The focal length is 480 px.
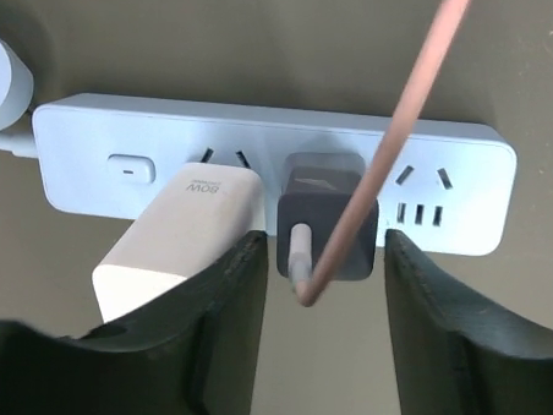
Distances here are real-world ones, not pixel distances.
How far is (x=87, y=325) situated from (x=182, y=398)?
0.662ft

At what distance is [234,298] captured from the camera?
10.6cm

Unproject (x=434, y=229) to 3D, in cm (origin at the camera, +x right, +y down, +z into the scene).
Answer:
(5.6, 0.8, 16.4)

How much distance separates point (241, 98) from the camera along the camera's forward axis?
18.6 cm

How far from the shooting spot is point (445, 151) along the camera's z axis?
152 millimetres

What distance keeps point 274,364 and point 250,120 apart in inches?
5.22

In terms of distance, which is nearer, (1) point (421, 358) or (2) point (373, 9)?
(1) point (421, 358)

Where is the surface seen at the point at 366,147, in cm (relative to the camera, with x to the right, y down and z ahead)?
(3.0, -2.0, 15.6)

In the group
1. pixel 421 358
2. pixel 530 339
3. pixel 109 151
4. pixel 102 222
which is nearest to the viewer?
pixel 530 339

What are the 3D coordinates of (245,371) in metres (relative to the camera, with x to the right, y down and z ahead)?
(-0.008, 0.041, 0.124)

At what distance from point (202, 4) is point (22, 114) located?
0.083 m

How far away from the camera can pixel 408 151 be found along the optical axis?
154mm

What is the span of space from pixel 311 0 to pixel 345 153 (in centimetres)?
5.7

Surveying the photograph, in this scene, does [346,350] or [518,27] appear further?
[346,350]

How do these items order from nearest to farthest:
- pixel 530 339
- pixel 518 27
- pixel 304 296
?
pixel 530 339
pixel 304 296
pixel 518 27

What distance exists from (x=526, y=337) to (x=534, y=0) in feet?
0.434

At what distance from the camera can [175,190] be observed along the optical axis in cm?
15.2

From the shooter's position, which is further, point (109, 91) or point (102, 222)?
point (102, 222)

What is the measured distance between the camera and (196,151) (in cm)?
17.0

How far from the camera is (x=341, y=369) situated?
0.768 ft

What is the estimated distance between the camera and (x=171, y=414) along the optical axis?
6.9cm

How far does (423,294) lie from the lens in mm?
93
